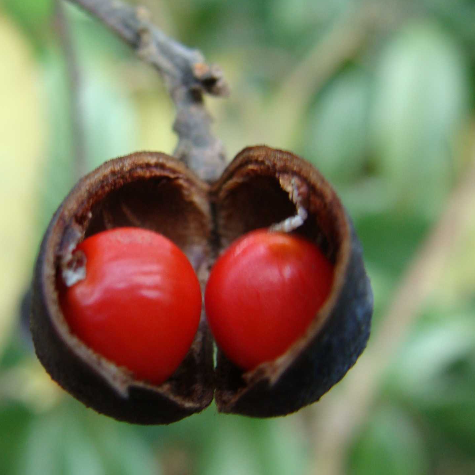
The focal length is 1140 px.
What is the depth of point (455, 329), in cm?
16.1
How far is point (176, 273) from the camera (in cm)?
7.5
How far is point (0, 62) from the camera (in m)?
0.128
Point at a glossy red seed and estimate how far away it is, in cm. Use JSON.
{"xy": [134, 301], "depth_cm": 7.4}
